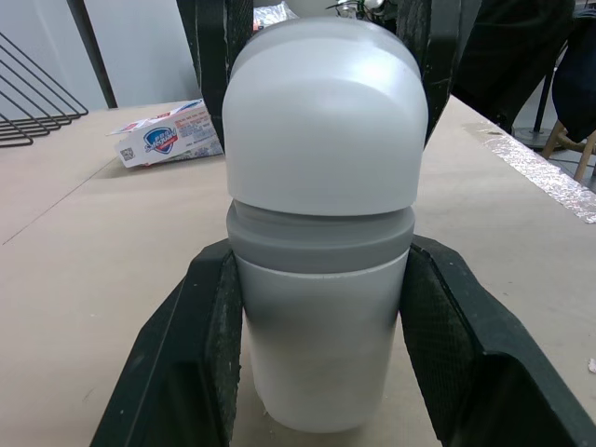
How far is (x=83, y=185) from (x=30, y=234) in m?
0.085

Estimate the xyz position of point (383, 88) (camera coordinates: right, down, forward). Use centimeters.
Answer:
(1.4, -2.3, 6.2)

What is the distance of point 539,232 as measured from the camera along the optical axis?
20.0 centimetres

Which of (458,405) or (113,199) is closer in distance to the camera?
(458,405)

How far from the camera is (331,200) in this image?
6.4cm

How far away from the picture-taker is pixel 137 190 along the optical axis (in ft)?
1.009

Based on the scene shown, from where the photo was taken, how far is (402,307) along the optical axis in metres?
0.087

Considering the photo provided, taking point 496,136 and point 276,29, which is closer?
point 276,29

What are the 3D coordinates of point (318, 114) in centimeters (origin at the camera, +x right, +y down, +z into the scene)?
(0.3, -1.7, 5.9)

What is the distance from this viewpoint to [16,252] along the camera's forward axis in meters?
0.240

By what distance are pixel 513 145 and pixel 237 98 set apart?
1.047 feet

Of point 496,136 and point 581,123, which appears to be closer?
point 496,136

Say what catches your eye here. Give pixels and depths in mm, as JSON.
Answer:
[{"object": "soap pack", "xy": [168, 141], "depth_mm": 332}]

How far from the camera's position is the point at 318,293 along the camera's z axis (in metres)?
0.071

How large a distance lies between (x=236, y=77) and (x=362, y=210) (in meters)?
0.036

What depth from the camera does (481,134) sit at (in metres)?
0.350

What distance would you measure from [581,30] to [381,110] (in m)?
1.184

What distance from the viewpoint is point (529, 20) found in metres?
0.793
